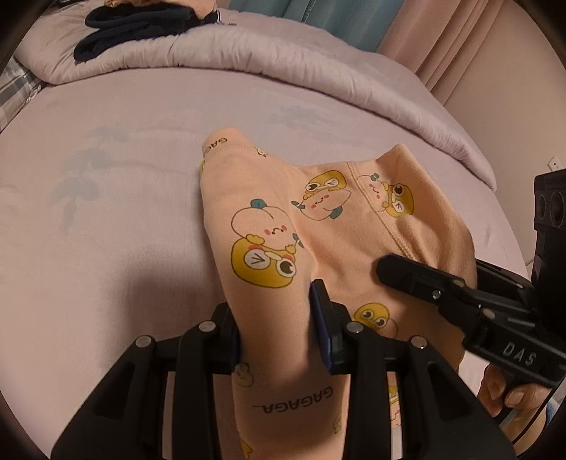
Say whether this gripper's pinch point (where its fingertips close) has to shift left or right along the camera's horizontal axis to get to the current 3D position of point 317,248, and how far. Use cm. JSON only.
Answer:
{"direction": "right", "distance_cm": 2.5}

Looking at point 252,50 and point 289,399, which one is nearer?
point 289,399

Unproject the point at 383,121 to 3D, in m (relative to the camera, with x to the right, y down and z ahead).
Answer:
(0.221, -0.238, 0.397)

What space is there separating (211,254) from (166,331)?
6.2 cm

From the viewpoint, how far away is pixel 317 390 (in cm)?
7.5

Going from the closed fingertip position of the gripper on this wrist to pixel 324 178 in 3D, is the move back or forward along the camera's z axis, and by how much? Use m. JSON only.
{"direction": "forward", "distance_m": 0.065}

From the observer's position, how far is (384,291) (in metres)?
0.136

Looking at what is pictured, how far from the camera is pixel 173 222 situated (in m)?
0.147

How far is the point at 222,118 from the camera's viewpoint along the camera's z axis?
23.2 cm

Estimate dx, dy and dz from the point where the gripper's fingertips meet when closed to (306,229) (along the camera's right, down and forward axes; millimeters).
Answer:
(18, -35, 33)

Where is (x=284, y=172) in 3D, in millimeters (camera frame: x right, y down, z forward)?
(1, -50, 187)

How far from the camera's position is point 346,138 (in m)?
0.293

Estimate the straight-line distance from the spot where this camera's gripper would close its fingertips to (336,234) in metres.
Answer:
0.060

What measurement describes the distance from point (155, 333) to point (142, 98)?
299 millimetres

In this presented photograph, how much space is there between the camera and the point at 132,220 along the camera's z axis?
0.136 meters

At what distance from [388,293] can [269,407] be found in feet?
0.354

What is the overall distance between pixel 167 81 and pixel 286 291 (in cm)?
37.2

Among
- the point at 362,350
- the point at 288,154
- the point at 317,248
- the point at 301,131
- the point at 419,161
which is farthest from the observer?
the point at 419,161

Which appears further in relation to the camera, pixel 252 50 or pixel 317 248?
pixel 252 50

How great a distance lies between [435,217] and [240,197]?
0.502ft

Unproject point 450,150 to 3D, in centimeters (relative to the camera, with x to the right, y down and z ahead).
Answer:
(50.2, -23.5, 47.3)

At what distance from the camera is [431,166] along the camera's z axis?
369 mm

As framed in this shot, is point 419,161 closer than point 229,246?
No

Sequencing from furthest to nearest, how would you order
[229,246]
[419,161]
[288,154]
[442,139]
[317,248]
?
[442,139], [419,161], [288,154], [317,248], [229,246]

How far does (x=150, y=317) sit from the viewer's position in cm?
10.8

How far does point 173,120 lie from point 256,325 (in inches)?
9.45

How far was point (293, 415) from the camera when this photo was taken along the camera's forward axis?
2.72 inches
